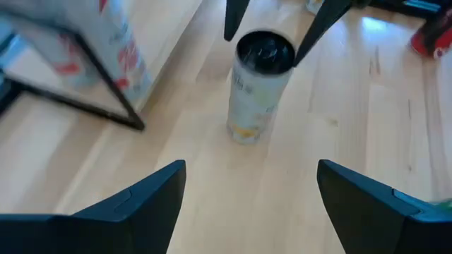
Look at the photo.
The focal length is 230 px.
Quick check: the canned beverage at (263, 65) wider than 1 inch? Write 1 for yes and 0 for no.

1

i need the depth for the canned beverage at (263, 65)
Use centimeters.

Around 19.8 centimeters.

